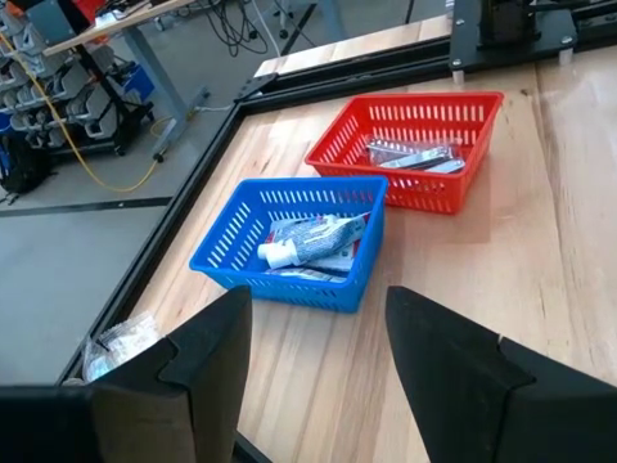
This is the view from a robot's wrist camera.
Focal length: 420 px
How far away from the viewer does the blue basket at pixel (293, 245) sit? Answer in a sentence.
Its depth is about 363 millimetres.
How far off is the red basket at pixel (415, 148) from whoever took this picture? Tell me briefly.
439 millimetres or so.
What depth does the camera see the spot at pixel (496, 203) at? Tell me briefly.
Approximately 364 millimetres.
Between the blue basket at pixel (293, 245) and the red basket at pixel (415, 148), what's the distance? Tell me briefly.
Roughly 175 millimetres.
Calculate the distance from the spot at pixel (324, 323) to the spot at pixel (185, 194). Answer in a sentence.
The distance is about 281 millimetres.
Does the spot at pixel (185, 194) sit beyond the 220 millimetres mark from the camera?
Yes
Estimate how far from the lens the spot at pixel (108, 120) is. Tell me briefly.
Roughly 2857 millimetres from the viewpoint.
How far away from the viewer does the spot at pixel (324, 323) sit? Answer in a sentence.
That's 339 millimetres.
